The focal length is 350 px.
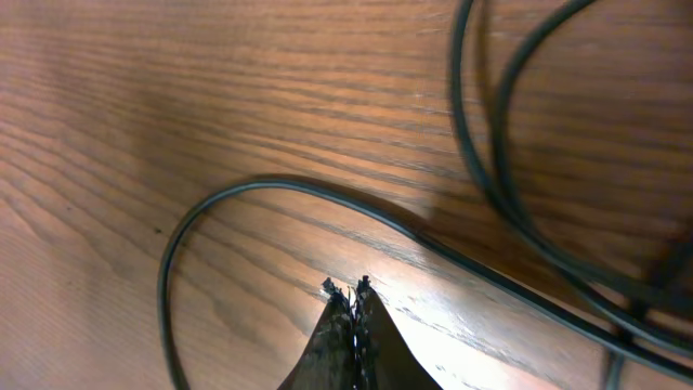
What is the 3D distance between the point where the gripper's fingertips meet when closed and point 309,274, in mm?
56

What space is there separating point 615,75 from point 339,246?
0.11 metres

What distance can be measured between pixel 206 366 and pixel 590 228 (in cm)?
17.6

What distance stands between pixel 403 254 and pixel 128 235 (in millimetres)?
161

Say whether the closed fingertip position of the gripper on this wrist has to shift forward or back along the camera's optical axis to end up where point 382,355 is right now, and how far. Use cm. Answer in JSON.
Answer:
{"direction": "back", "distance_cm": 3.4}

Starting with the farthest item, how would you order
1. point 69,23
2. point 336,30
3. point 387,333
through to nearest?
1. point 69,23
2. point 336,30
3. point 387,333

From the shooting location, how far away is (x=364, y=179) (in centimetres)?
13.9

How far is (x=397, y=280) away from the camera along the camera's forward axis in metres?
0.13

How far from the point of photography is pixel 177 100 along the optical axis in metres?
0.18

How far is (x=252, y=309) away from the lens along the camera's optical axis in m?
0.16

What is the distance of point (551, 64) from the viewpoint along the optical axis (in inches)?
4.40

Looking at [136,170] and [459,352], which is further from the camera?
[136,170]

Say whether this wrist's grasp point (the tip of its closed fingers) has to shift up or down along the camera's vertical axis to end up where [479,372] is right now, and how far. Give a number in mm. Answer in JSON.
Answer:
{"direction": "down", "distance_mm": 27}

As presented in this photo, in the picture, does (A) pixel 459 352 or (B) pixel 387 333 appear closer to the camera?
(B) pixel 387 333

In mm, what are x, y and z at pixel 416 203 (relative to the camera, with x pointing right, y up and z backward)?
(27, -4, -130)

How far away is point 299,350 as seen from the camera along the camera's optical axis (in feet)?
0.49

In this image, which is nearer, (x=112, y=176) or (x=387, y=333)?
(x=387, y=333)

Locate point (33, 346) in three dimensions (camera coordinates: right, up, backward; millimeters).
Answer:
(-215, -106, -242)

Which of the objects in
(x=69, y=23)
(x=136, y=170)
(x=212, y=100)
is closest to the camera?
(x=212, y=100)

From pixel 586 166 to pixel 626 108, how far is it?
0.77 inches

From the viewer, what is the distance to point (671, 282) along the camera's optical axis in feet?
0.32

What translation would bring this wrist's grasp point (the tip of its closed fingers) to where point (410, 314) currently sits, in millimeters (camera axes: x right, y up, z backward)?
(25, -10, -36)

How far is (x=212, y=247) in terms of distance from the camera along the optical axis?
0.17 metres

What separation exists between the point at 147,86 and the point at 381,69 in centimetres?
13.6

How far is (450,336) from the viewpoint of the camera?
12.4cm

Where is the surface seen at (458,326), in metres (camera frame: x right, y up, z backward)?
(0.041, -0.047, -0.123)

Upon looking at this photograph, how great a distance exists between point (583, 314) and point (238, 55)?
17.1cm
